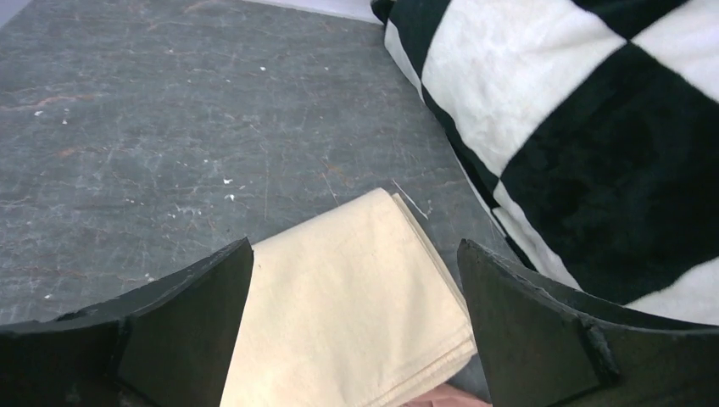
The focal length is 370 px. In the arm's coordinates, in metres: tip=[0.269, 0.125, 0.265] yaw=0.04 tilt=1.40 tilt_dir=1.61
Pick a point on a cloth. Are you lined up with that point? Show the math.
Cloth: pixel (355, 338)
Where the gripper would land if it went straight down: (359, 334)
Offset right in the image ≈ -0.003 m
Offset up in the image ≈ -0.003 m
Image right, in the arm's axes = (cos(yaw), sin(yaw)) = (cos(0.04), sin(0.04)) = (0.999, 0.040)
Image up, in the arm's axes = (-sin(yaw), cos(yaw)) = (-0.040, 0.999)
Move = offset right × image right + offset up × image up = -0.003 × (0.999, 0.040) + (-0.003) × (-0.040, 0.999) = (-0.003, -0.003) m
New position = tip + move = (0.269, 0.125) + (-0.003, -0.003) = (0.266, 0.122) m
Distance to move = √((-0.003)² + (-0.003)²) = 0.004 m
Lined up (within 0.02 m)? 0.004 < 0.02, so yes
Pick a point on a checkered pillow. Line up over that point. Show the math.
Checkered pillow: pixel (567, 86)
Where the gripper would land if it went straight down: (359, 334)
Offset right in the image ≈ 0.163 m
Offset up in the image ≈ 0.159 m
Image right, in the arm's axes = (cos(yaw), sin(yaw)) = (cos(0.04), sin(0.04)) = (0.999, 0.040)
Image up, in the arm's axes = (-sin(yaw), cos(yaw)) = (-0.040, 0.999)
Move = offset right × image right + offset up × image up = 0.163 × (0.999, 0.040) + 0.159 × (-0.040, 0.999) = (0.156, 0.165) m
New position = tip + move = (0.269, 0.125) + (0.156, 0.165) = (0.425, 0.290) m
Distance to move = √(0.156² + 0.165²) = 0.227 m
Lined up before moving (within 0.02 m)? 0.227 ≥ 0.02, so no
